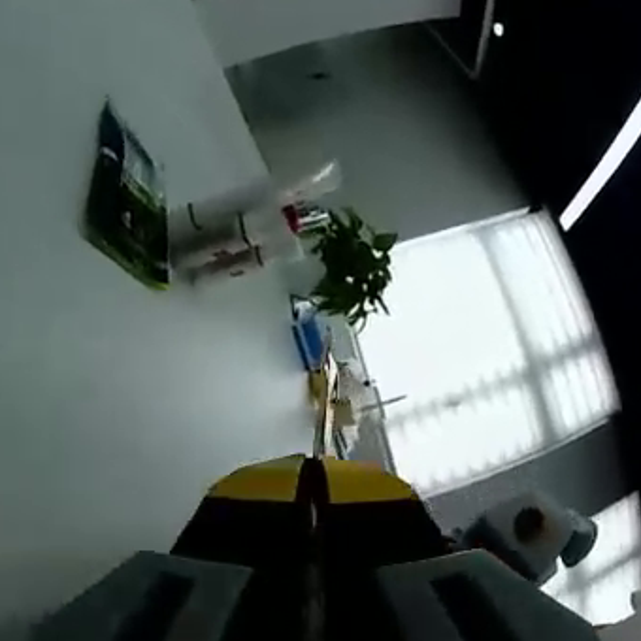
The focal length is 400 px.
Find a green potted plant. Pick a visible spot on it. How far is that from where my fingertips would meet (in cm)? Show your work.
Where the fingertips would meet: at (300, 427), depth ≈ 12.4 cm
Green potted plant: at (355, 253), depth ≈ 124.9 cm
Ahead = object depth - fingertip depth = 124.9 - 12.4 = 112.5 cm
Right of the fingertips ≈ 15.2 cm
Down from the fingertips ≈ -11.5 cm
Total distance = √(ahead² + right² + down²) = √(112.5² + 15.2² + (-11.5)²) = 114.1 cm
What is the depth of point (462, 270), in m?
2.707
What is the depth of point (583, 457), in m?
2.130
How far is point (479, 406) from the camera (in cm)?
239.6
